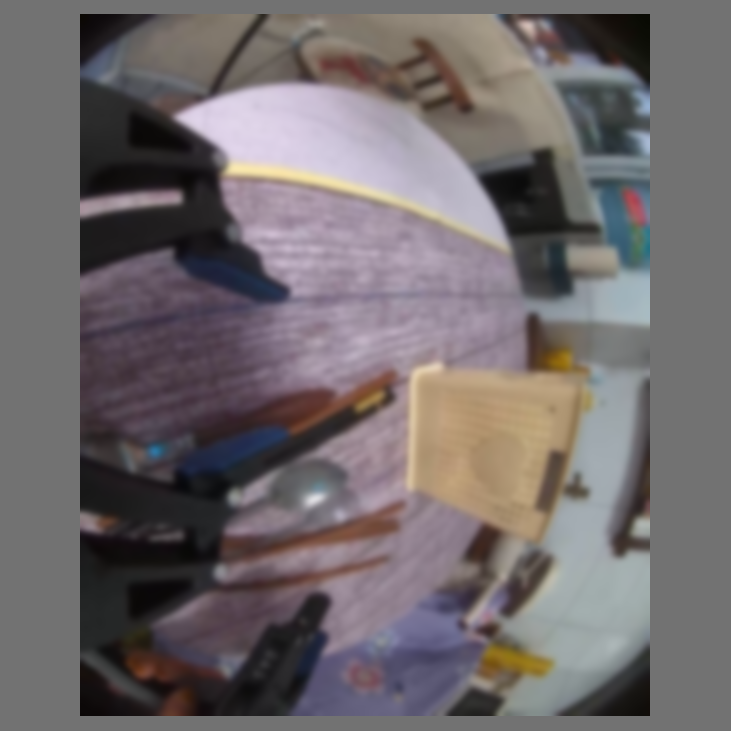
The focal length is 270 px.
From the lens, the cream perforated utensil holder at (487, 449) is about 7.2 inches away.
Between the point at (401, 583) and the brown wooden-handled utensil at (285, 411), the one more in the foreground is the brown wooden-handled utensil at (285, 411).
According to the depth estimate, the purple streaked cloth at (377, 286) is 8.0 inches from the camera.
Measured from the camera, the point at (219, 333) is 5.1 inches away.
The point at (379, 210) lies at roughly 7.8 inches from the camera.
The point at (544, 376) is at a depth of 6.7 inches.
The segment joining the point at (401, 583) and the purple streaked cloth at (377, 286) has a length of 14.8 inches.
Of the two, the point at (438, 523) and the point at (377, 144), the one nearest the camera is the point at (377, 144).
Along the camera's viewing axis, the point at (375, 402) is 8.1 inches out.
